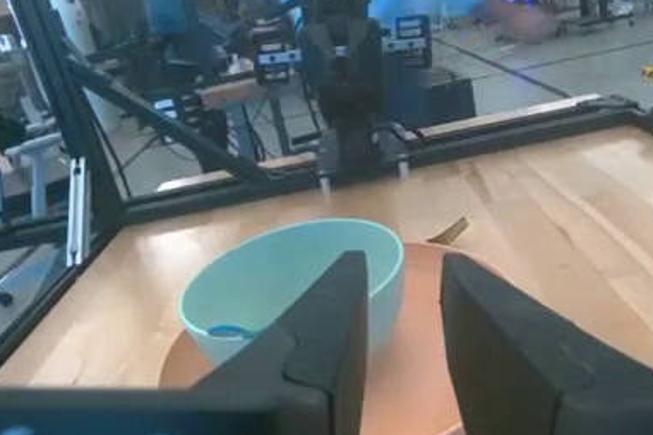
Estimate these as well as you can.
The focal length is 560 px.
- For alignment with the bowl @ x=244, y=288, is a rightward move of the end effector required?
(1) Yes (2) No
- 2
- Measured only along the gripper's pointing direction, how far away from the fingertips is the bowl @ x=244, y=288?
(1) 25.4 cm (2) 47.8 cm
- 1
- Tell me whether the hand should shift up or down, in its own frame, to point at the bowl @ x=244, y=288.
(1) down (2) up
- 1
